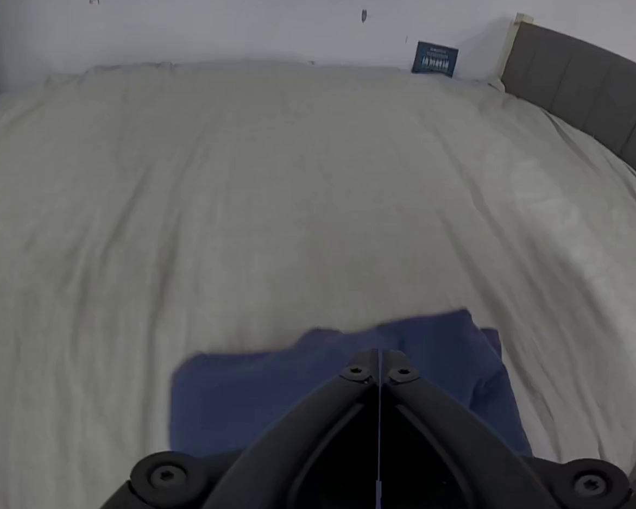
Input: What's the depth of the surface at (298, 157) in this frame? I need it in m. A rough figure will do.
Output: 0.42 m
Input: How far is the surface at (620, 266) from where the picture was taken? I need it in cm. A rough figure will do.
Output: 30 cm
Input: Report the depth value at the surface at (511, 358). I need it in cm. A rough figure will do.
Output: 23 cm
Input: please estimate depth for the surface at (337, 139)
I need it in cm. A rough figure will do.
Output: 46 cm
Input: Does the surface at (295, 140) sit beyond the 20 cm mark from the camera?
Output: yes
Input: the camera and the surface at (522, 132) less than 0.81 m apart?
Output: yes
